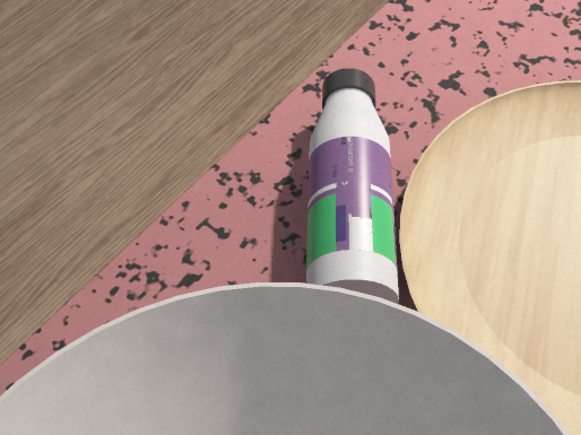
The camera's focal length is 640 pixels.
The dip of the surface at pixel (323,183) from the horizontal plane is 39°.
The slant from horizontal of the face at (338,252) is 17°.
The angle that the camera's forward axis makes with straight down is 35°.
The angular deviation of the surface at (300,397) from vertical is 43°.
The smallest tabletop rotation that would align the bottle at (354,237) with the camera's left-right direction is 88°.
